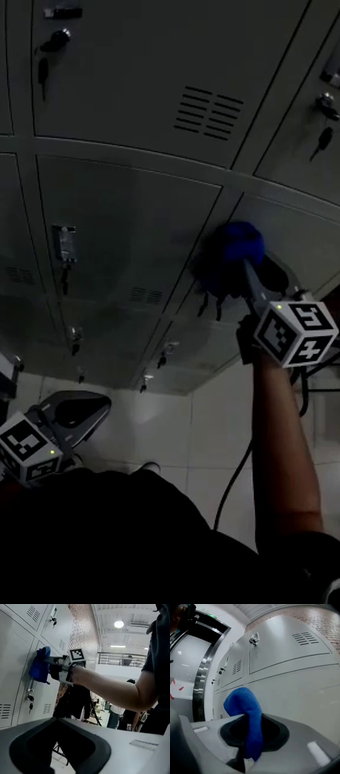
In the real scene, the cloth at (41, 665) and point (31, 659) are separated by 0.2 feet, point to point.
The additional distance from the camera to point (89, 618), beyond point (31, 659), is 8.5 feet.
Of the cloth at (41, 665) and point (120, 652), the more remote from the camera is point (120, 652).
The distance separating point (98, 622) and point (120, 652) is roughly 8.1 feet.
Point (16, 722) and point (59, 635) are 1.9 feet apart.
